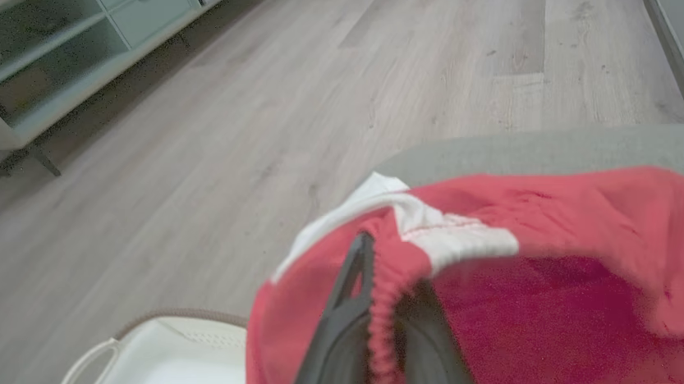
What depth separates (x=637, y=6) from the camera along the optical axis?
114.0 cm

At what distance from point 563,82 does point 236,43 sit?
1483 mm

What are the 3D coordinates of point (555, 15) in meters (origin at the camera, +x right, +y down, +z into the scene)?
(0.690, -0.575, 1.255)

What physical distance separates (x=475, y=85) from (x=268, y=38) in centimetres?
112.3

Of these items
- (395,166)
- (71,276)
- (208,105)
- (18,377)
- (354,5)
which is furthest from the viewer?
(354,5)

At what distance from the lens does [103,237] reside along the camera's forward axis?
3.568 ft

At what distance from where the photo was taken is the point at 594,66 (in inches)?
39.19

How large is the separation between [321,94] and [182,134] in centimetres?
48.6

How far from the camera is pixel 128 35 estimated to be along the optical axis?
5.413ft

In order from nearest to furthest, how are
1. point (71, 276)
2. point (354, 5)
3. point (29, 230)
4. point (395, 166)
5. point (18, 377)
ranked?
point (395, 166), point (18, 377), point (71, 276), point (29, 230), point (354, 5)

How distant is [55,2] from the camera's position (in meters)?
1.580

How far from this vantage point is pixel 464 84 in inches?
43.83

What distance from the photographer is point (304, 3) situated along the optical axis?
6.949ft

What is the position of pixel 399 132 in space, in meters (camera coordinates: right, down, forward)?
(0.151, -0.154, 1.041)

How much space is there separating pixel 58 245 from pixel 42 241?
3.21 inches

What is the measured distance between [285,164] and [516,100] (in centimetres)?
61.7

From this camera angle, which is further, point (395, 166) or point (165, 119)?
point (165, 119)

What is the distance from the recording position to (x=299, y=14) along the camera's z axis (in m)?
2.014

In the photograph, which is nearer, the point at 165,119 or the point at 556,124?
the point at 556,124

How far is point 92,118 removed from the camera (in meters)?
1.762

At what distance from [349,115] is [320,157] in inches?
7.30

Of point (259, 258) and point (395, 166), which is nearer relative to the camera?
point (395, 166)

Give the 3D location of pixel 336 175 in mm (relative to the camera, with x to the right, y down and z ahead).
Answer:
(-12, -41, 991)
